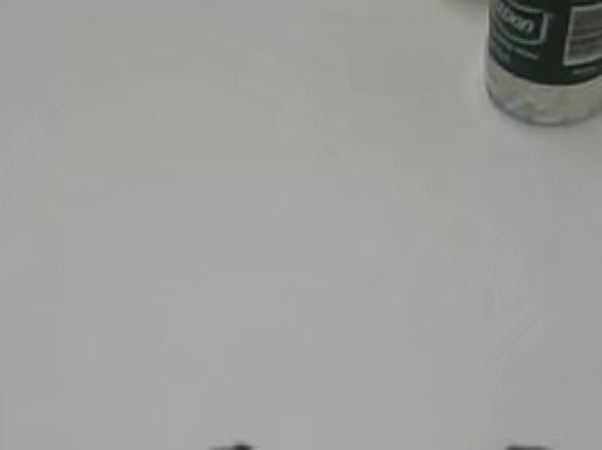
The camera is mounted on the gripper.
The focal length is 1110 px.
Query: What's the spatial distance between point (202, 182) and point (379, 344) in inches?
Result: 4.5 in
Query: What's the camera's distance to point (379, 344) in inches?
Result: 16.5 in
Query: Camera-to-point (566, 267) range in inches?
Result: 17.2 in
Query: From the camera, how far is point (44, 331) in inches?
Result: 17.0 in
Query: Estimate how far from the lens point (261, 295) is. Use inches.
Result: 17.2 in
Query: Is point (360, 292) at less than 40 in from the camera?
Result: yes
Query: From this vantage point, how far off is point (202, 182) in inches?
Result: 19.0 in
